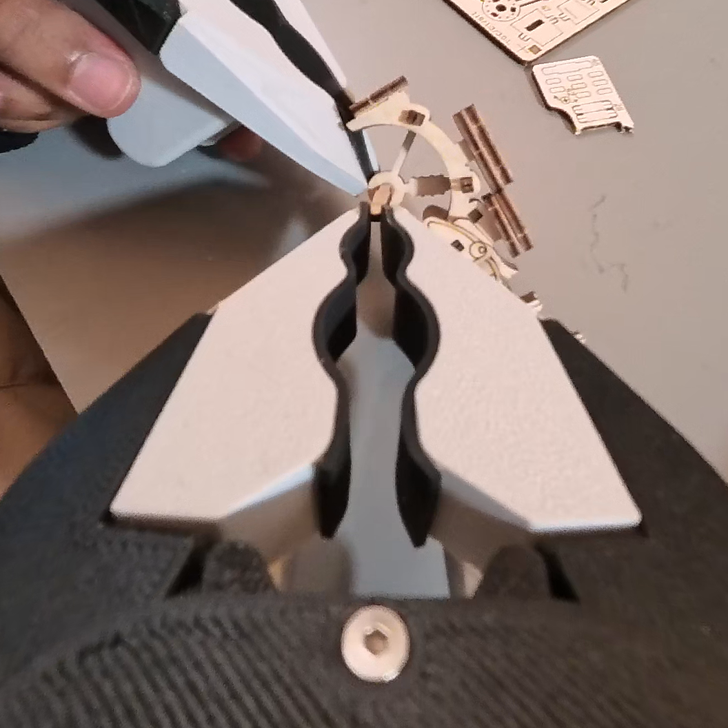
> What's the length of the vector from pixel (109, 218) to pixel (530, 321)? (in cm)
16 centimetres
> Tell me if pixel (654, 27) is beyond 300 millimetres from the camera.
no
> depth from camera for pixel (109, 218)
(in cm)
19 centimetres
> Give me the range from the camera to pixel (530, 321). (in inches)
4 inches
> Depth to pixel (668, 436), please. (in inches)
3 inches
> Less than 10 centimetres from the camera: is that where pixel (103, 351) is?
no
